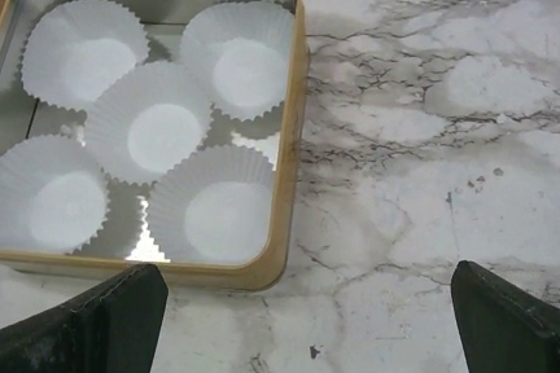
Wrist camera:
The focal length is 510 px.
Depth to the white paper cup at x=43, y=198, please. Report lengths in cm. A rough figure will do. 32 cm
Check: the white paper cup at x=43, y=198 lies to the left of the end effector? (yes/no) yes
